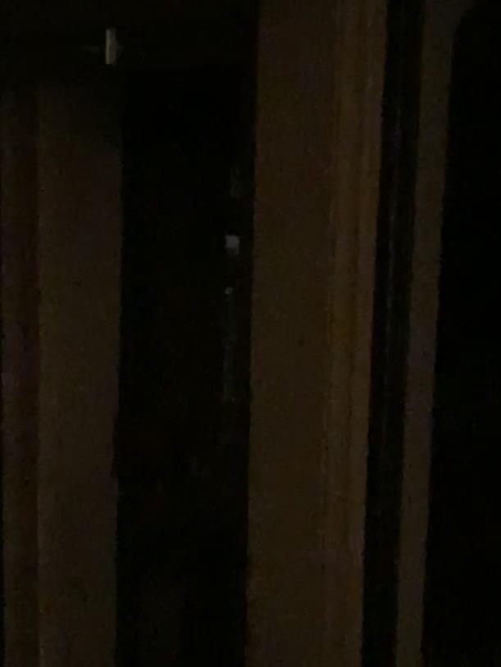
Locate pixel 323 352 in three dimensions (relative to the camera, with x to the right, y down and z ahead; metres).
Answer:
(0.16, 0.04, 2.95)

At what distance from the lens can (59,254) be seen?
3.69 metres

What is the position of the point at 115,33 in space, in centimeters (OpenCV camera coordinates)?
(-33, -72, 318)

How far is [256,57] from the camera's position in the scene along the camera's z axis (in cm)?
298

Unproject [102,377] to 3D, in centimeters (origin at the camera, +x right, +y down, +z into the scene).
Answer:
(-43, 13, 381)

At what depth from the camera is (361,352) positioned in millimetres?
2964

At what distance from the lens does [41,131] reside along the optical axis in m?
3.63

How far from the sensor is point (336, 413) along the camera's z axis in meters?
2.95

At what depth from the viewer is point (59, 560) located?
12.2 ft

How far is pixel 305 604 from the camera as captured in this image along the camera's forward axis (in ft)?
9.88

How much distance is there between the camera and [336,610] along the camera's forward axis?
9.84 ft

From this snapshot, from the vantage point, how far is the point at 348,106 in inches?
114
